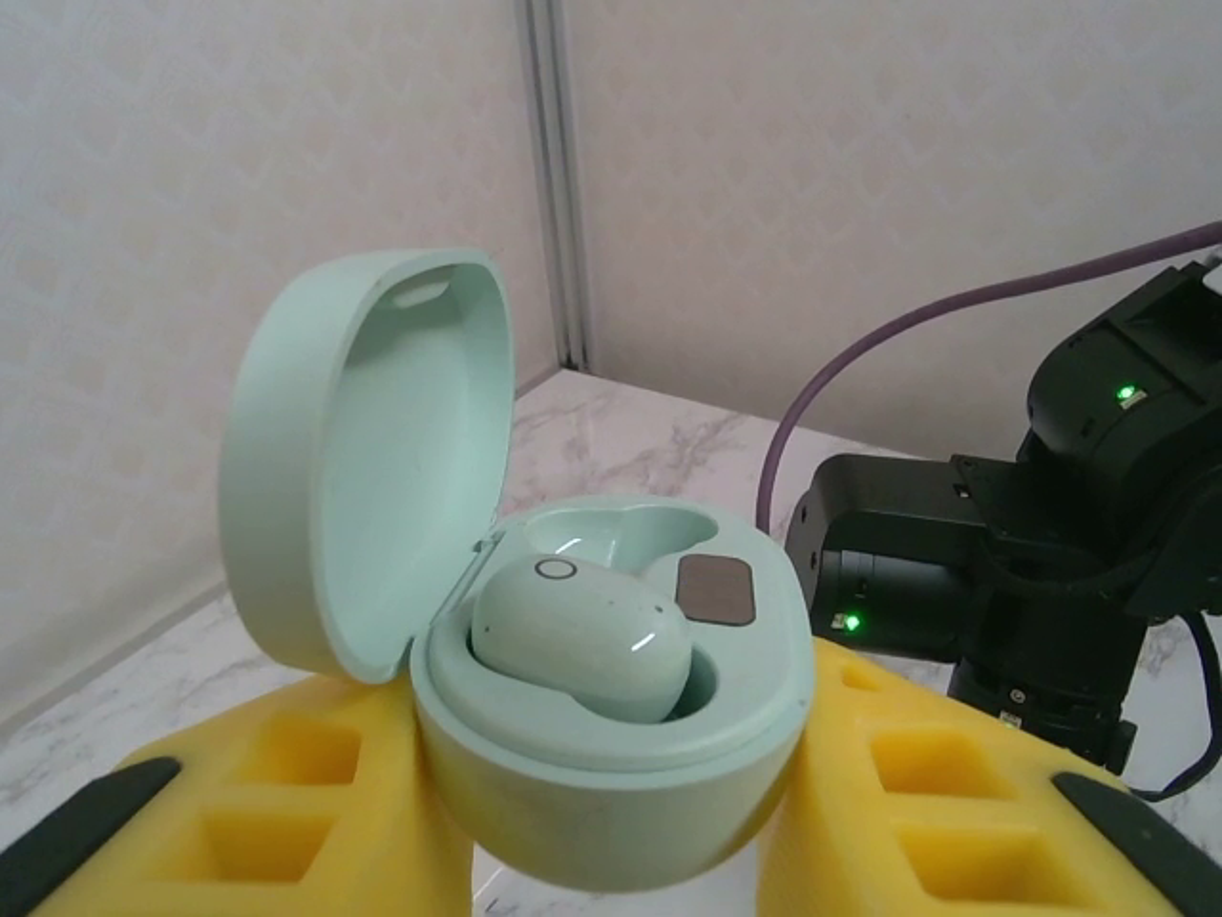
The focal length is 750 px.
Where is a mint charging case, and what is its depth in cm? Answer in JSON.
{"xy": [367, 434], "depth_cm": 8.1}
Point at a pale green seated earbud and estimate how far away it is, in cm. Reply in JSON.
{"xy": [579, 629], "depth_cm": 6.5}
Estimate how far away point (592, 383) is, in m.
0.853
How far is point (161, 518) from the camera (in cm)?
56.9
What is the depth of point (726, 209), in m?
0.747
